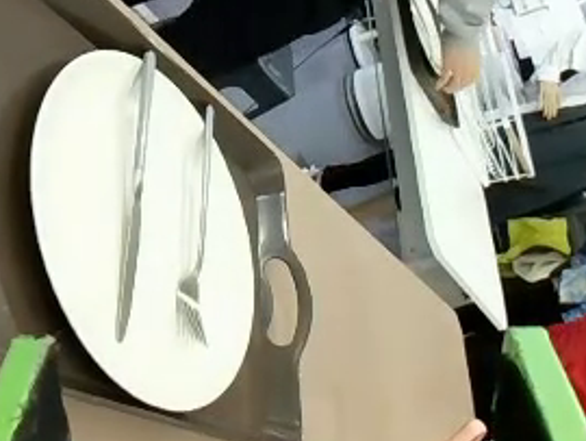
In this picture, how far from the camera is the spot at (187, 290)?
I'd say 1.9 feet.
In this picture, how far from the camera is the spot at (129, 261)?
I'd say 1.7 feet.
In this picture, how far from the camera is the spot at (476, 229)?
I'd say 5.8 feet.
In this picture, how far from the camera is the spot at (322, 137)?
I'd say 10.5 feet.
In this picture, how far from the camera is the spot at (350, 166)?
I'd say 10.6 feet.
